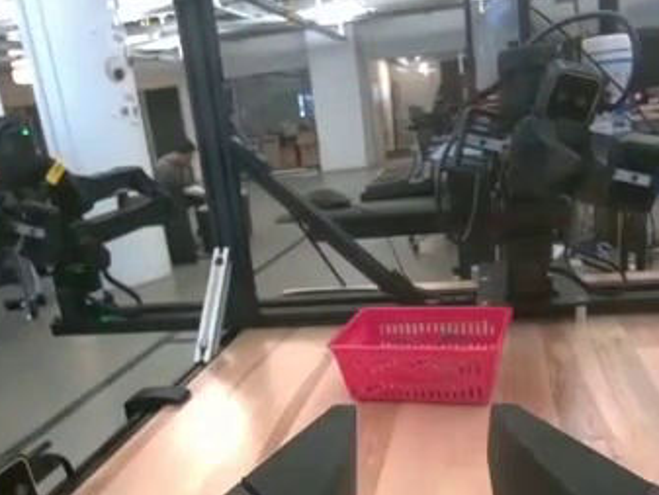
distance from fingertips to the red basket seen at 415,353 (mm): 431
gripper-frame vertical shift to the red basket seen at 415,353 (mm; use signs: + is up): -160
